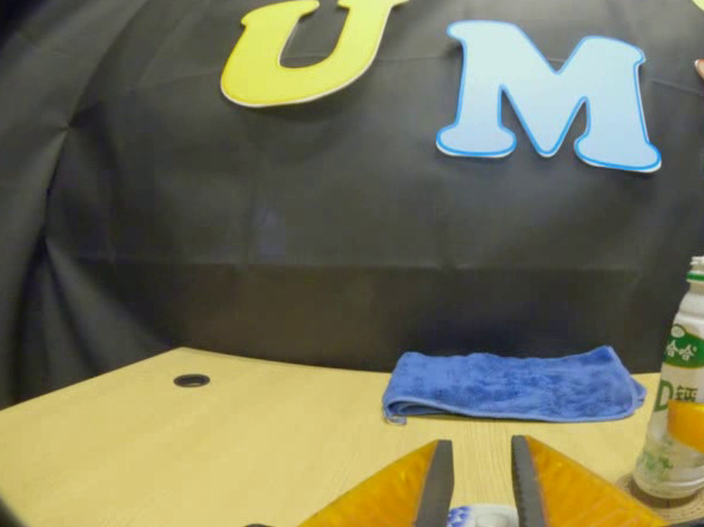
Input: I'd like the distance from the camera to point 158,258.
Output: about 66.6 cm
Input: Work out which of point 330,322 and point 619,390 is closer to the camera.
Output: point 619,390
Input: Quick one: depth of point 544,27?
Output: about 49.5 cm
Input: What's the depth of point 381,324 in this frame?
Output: about 59.1 cm
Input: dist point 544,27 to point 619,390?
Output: about 71.3 cm
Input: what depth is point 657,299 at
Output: about 44.7 cm
